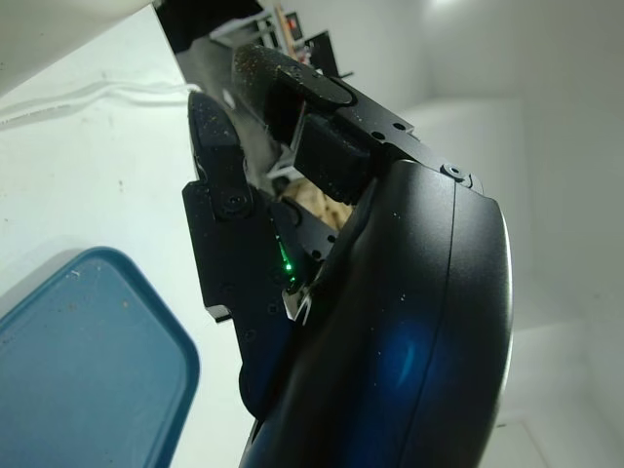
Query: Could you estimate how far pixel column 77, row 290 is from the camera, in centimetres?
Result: Approximately 20.1 centimetres.
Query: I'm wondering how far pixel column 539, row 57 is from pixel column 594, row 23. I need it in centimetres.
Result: Approximately 35.4 centimetres.
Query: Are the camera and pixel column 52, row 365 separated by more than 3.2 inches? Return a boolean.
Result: True
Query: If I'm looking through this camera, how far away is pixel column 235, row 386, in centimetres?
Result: Approximately 36.8 centimetres.
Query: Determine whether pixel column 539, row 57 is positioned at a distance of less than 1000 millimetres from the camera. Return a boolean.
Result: False
